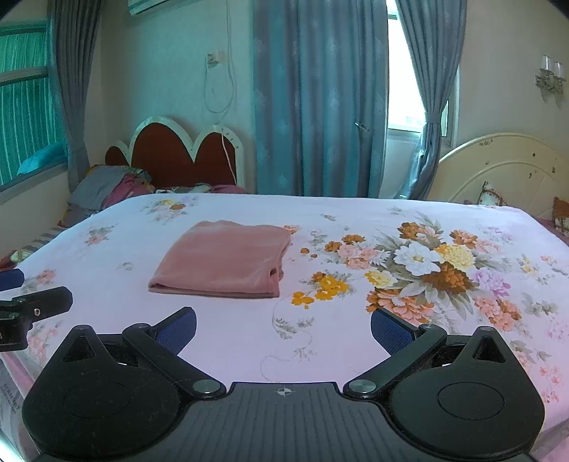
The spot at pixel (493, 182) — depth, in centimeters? It's about 137 centimeters away.
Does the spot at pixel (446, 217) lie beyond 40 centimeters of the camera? yes
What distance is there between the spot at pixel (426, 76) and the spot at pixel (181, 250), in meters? Close to 1.62 meters.
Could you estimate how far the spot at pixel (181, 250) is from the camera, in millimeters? 548 millimeters from the camera.
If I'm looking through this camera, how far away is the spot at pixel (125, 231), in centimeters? Its depth is about 69 centimeters.
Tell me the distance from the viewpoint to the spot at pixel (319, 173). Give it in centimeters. Maybe 166 centimeters.
